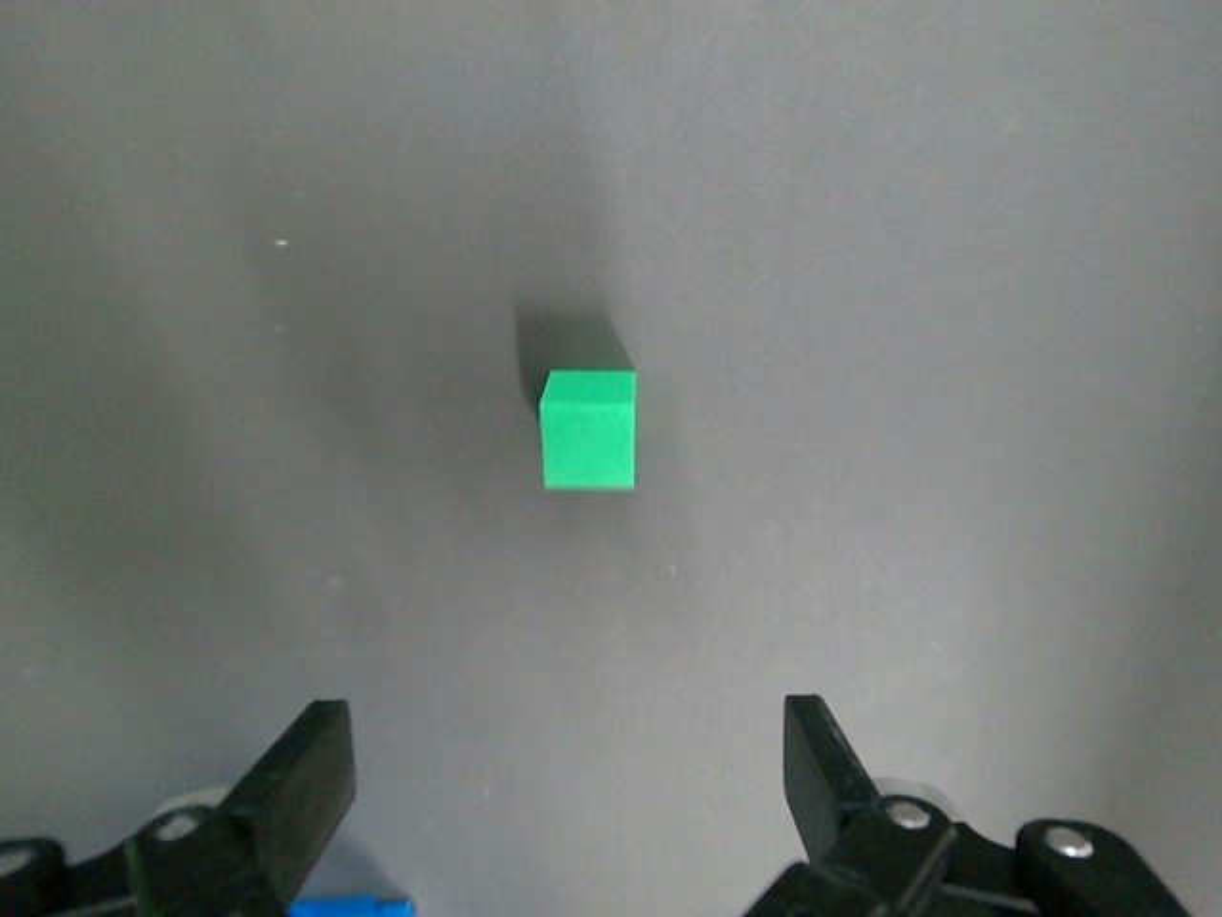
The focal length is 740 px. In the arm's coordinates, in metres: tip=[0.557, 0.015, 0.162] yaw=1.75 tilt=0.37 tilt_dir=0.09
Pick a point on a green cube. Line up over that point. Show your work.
Green cube: pixel (587, 409)
Spot straight below the gripper: (601, 472)
Offset right in the picture ≈ -0.006 m
Offset up in the picture ≈ 0.025 m
Picture right, in the arm's axes = (cos(yaw), sin(yaw)) = (cos(1.75), sin(1.75)) = (-0.178, 0.984)
Picture up, in the arm's axes = (-sin(yaw), cos(yaw)) = (-0.984, -0.178)
Move = offset right · picture right + offset up · picture up = -0.006 · (-0.178, 0.984) + 0.025 · (-0.984, -0.178) = (-0.024, -0.010) m
Target = tip + move = (0.557, 0.015) + (-0.024, -0.010) = (0.533, 0.005) m
Length of the move = √((-0.024)² + (-0.010)²) = 0.026 m
Lined up to begin with (within 0.02 m)? 0.026 ≥ 0.02, so no
